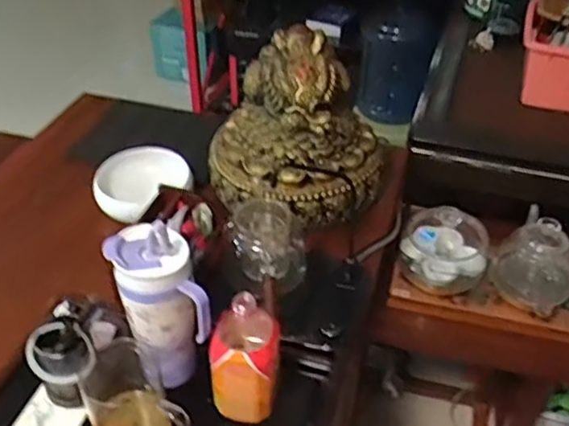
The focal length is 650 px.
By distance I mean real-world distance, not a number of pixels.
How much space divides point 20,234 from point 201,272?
2.582ft

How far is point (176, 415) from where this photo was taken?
795mm

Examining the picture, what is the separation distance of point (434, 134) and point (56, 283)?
3.567 feet

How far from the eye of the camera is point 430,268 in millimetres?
1255

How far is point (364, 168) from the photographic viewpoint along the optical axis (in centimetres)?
132.3

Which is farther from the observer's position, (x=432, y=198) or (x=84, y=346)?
(x=432, y=198)

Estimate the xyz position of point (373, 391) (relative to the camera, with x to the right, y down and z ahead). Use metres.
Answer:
(0.254, 0.512, 1.859)

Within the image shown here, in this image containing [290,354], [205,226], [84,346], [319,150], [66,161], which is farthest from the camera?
[66,161]

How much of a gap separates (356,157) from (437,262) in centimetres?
26.1

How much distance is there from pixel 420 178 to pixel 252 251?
770mm

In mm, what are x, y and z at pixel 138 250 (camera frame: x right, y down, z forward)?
(-189, 48, 833)

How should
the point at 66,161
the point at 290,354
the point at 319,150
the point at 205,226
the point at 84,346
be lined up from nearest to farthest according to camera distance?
the point at 84,346, the point at 290,354, the point at 205,226, the point at 319,150, the point at 66,161

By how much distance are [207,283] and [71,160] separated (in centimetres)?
70.7

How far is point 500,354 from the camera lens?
1291 mm

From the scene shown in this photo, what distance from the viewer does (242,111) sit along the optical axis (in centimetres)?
138.7

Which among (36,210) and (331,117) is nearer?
(331,117)

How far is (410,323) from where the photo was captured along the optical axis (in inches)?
51.71

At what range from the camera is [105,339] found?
0.999 metres

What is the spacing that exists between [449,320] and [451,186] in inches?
18.20

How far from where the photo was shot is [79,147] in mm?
1624

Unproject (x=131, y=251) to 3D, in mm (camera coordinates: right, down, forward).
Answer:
(-198, 51, 833)

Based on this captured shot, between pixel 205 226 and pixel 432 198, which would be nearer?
pixel 205 226

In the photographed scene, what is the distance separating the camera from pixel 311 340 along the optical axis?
3.359 feet
